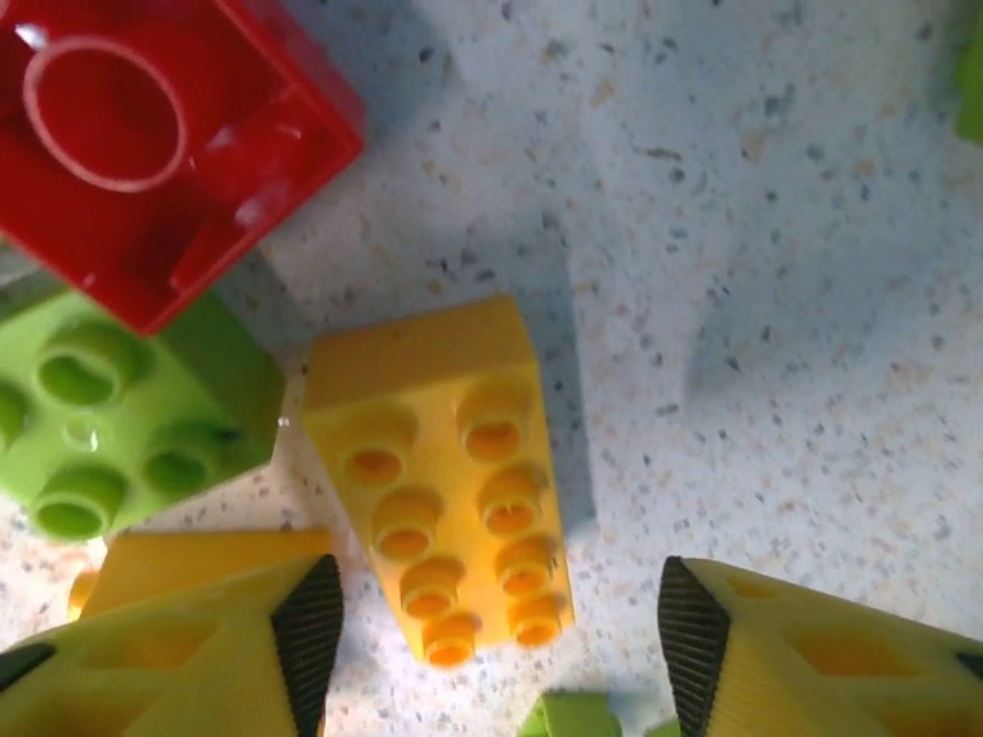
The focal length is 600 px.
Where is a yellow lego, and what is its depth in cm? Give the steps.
Position in the image: (424, 418)
Edges: (348, 510), (550, 464)
Apparent size = sqrt((550 - 348)^2 + (510 - 464)^2) = 207 px
True size ≈ 3.0 cm
Distance = focal length * true size / apparent size = 600 * 3.0 / 207 = 8.7 cm
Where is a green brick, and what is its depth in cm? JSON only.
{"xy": [125, 423], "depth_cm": 7.2}
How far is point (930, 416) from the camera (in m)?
0.125
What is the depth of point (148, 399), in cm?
7.1
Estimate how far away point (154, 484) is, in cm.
7.6
